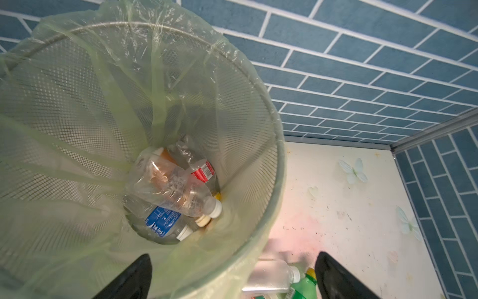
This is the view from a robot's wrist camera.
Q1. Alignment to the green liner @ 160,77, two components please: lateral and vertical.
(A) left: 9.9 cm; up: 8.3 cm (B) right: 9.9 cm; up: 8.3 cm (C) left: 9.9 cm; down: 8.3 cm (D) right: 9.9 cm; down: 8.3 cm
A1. A

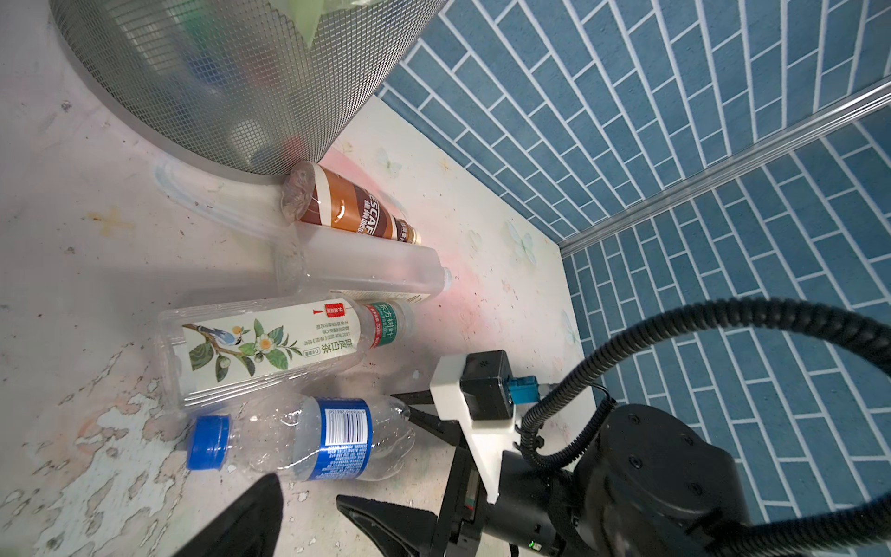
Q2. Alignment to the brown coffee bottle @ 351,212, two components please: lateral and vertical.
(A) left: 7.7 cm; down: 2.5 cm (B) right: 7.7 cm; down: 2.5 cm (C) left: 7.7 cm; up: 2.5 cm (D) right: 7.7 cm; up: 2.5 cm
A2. C

